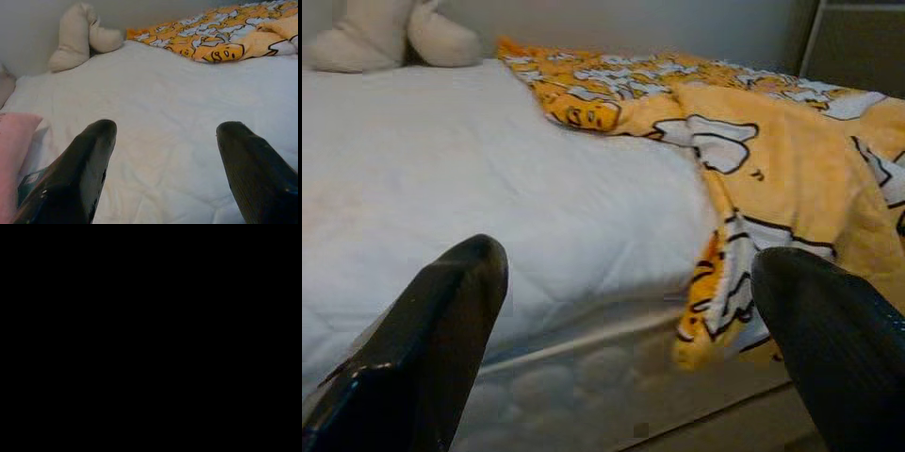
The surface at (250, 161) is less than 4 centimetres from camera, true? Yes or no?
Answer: no
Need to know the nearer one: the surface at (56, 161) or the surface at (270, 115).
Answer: the surface at (56, 161)
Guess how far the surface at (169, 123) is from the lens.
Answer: 43.3 centimetres
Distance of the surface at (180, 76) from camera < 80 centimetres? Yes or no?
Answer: yes
